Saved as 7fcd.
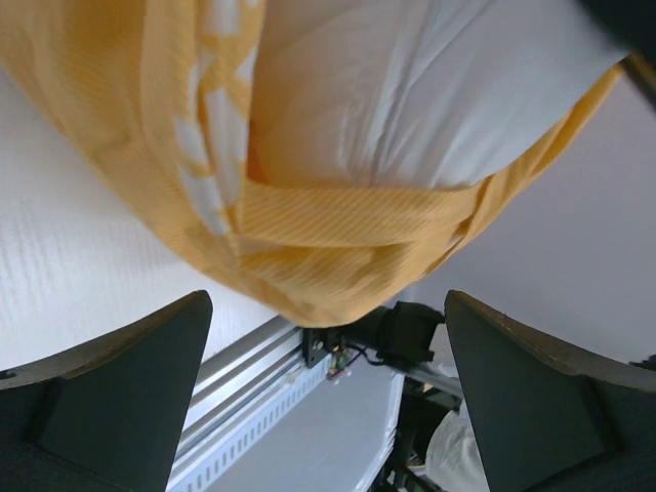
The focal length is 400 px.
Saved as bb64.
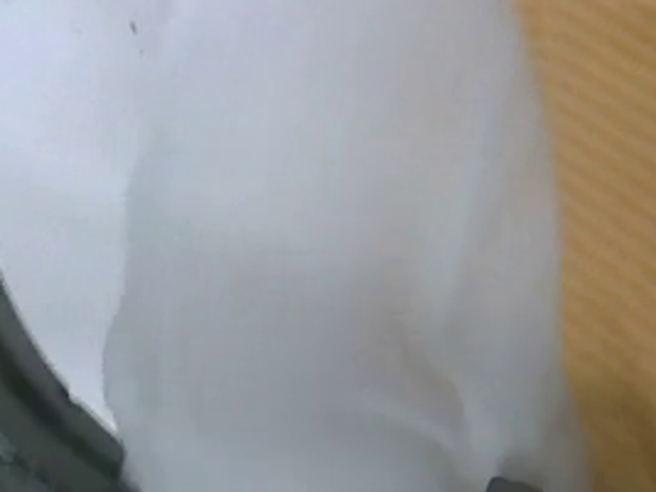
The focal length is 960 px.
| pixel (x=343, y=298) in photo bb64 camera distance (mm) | 155 |
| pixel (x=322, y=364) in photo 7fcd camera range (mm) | 554 |
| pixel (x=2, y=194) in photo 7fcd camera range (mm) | 197 |
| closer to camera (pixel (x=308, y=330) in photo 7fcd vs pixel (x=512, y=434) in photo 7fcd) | pixel (x=512, y=434) in photo 7fcd |
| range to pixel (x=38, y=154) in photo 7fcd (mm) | 205 |
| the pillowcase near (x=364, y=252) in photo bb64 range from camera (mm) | 154 |
